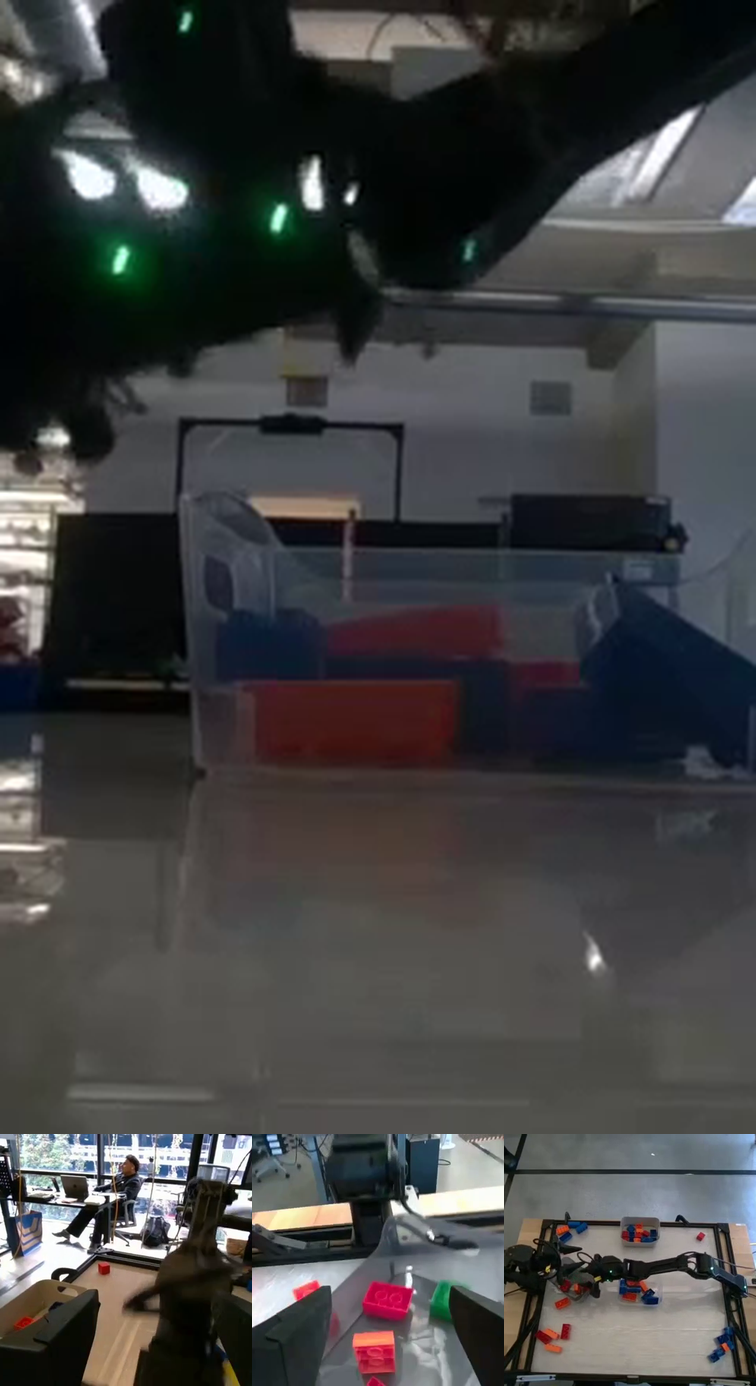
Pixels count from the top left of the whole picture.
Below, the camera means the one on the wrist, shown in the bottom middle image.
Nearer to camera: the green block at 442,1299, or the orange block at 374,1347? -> the orange block
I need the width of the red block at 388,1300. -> 0.046 m
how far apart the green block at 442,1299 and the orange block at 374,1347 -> 0.100 m
